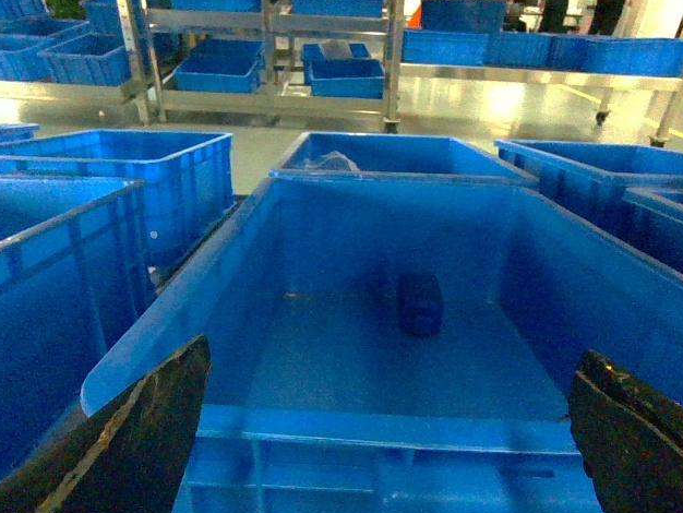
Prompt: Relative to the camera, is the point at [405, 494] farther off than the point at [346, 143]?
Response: No

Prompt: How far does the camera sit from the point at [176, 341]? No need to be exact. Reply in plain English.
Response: Measured from the camera, the point at [176, 341] is 9 inches away.

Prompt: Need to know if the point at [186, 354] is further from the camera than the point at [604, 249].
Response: No

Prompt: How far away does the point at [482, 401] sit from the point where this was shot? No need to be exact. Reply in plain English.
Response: The point at [482, 401] appears at a camera distance of 16 inches.

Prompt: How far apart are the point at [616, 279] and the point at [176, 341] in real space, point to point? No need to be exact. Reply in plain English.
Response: Measured in 3D, the distance from the point at [616, 279] to the point at [176, 341] is 13 inches.

